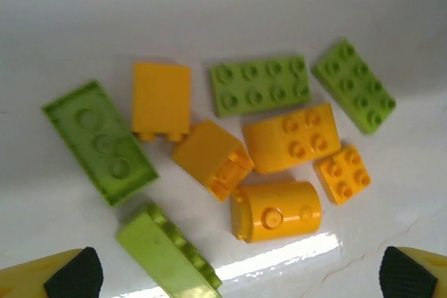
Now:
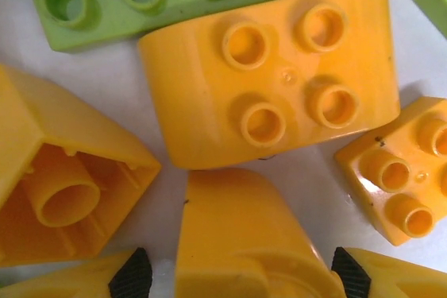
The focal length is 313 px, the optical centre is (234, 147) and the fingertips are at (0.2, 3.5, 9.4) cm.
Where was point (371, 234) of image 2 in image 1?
[326, 201]
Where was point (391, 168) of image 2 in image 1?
[336, 169]
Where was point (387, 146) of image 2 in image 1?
[335, 160]
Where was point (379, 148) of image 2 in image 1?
[332, 161]
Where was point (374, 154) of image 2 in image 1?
[330, 163]
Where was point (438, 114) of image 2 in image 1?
[352, 150]
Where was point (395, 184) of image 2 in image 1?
[338, 176]
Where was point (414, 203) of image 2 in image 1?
[345, 184]
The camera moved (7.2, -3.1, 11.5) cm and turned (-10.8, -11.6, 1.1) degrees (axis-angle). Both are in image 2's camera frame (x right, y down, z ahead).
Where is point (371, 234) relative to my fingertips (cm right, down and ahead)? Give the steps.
Same point in image 1: (326, 201)
Lens distortion: small
Corrected for the turn = (326, 201) rotated by (10.8, 11.6, -1.1) degrees = (399, 141)
Shift in y = 141 - 234 = -93 px
Pixels from centre = 141 - 147 = -6 px
Depth = (focal length · move down - pixels from centre · move ahead) / shift = (313 · (-3.1) - (-6) · 11.5) / (-93) = (-970.3 - (-69)) / (-93) = -901.3 / (-93) = 9.7 cm
Right of the camera = (x - centre x) · depth / focal length = (371 - 234) · 9.7 / 313 = 4.2 cm
Down from the camera = (y - centre y) · depth / focal length = (234 - 147) · 9.7 / 313 = 2.7 cm
Offset = (right, down, depth) - fingertips = (4.2, 2.7, 9.7) - (0.2, 3.5, 9.4) = (4.0, -0.8, 0.3) cm
Between the fingers? maybe
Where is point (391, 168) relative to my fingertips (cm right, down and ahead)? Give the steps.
Same point in image 1: (336, 169)
Lens distortion: small
Corrected for the turn = (336, 169) rotated by (10.8, 11.6, -1.1) degrees = (413, 106)
Shift in y = 106 - 168 = -62 px
Pixels from centre = 106 - 147 = -41 px
Depth = (focal length · move down - pixels from centre · move ahead) / shift = (313 · (-3.1) - (-41) · 11.5) / (-62) = (-970.3 - (-471.5)) / (-62) = -498.8 / (-62) = 8.0 cm
Right of the camera = (x - centre x) · depth / focal length = (391 - 234) · 8.0 / 313 = 4.0 cm
Down from the camera = (y - centre y) · depth / focal length = (168 - 147) · 8.0 / 313 = 0.5 cm
Offset = (right, down, depth) - fingertips = (4.0, 0.5, 8.0) - (0.2, 3.5, 9.4) = (3.8, -3.0, -1.4) cm
Between the fingers? no
